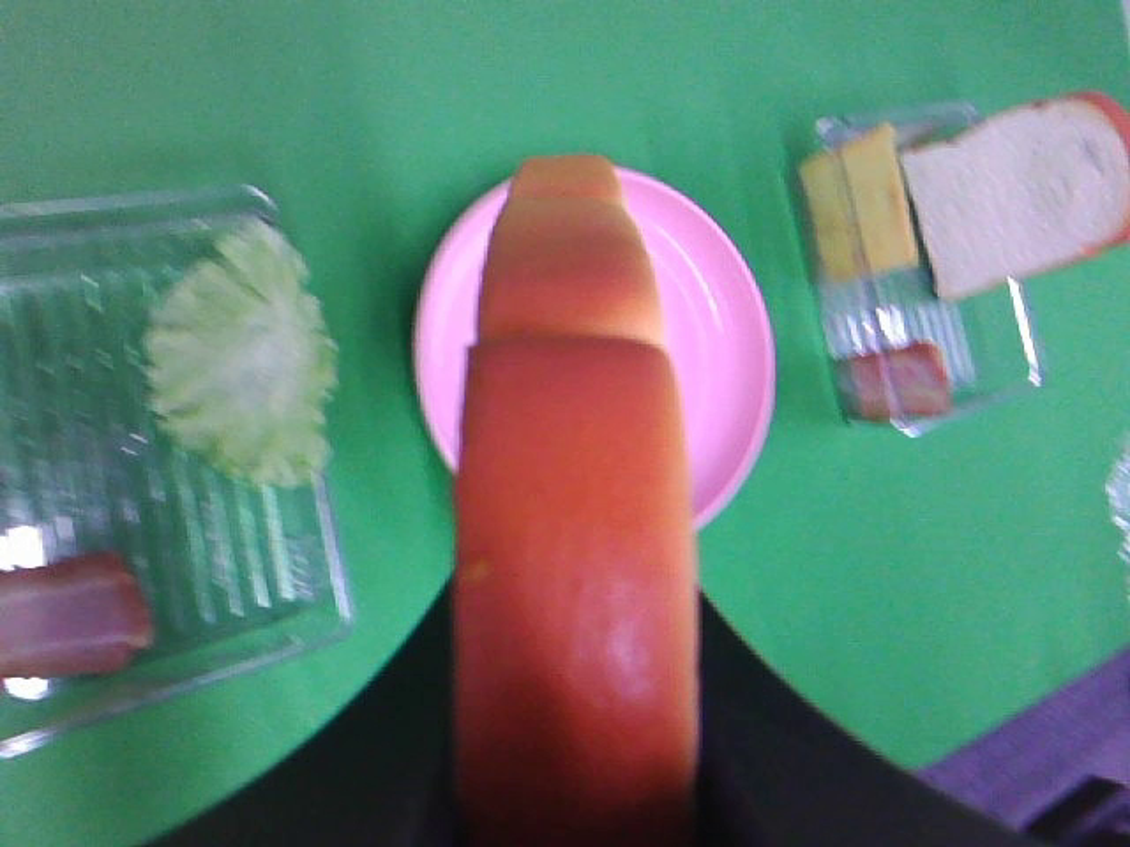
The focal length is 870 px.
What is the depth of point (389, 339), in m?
0.426
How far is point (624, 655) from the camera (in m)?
0.064
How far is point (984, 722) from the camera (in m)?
0.585
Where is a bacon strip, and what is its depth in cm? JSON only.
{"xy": [76, 618], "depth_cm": 35.1}
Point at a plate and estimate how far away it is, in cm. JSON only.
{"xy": [719, 334], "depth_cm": 50.1}
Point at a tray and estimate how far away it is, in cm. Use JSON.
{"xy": [233, 560], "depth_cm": 38.3}
